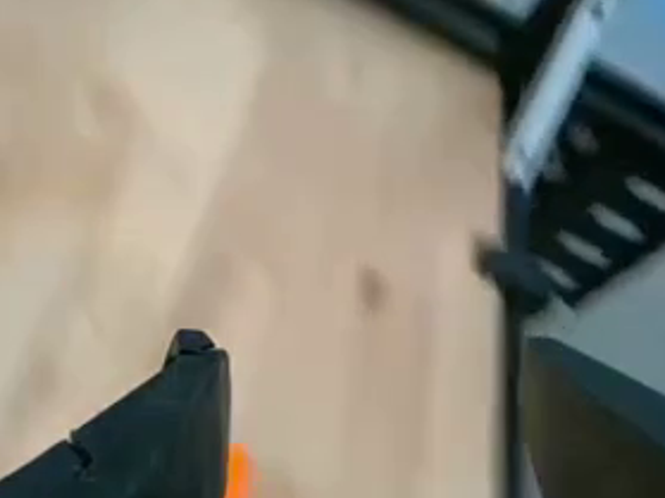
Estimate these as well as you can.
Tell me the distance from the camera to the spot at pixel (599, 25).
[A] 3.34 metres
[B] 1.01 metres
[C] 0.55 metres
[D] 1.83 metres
C

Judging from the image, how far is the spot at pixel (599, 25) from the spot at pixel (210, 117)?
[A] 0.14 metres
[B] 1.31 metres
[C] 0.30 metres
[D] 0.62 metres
C

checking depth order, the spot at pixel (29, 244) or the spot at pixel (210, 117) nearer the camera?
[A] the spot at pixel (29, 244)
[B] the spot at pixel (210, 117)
A

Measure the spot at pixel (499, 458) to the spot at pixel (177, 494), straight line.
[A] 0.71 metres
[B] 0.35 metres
B

